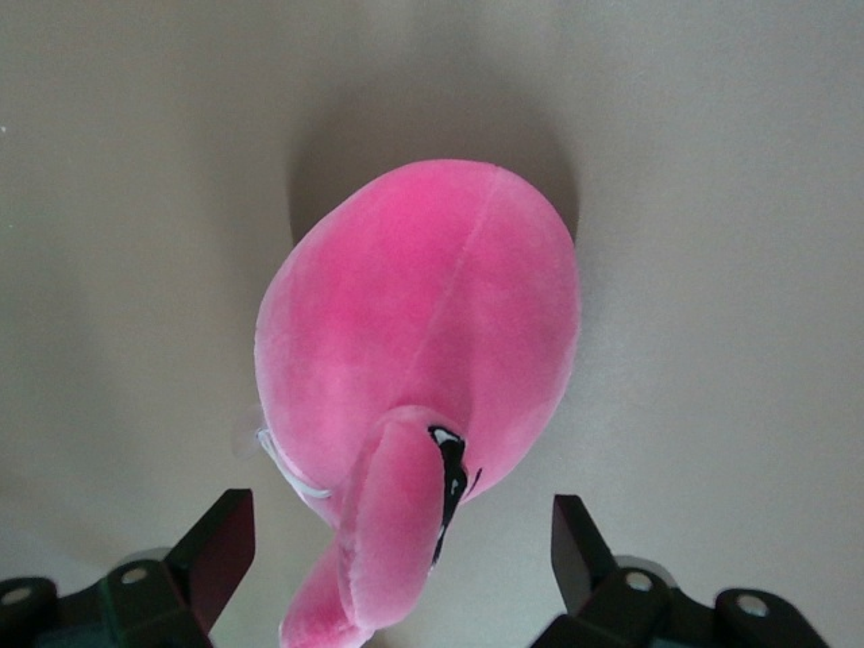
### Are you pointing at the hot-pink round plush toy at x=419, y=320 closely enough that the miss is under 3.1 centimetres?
no

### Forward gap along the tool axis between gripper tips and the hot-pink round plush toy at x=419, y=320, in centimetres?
about 2.3 centimetres

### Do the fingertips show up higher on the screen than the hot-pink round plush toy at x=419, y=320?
no

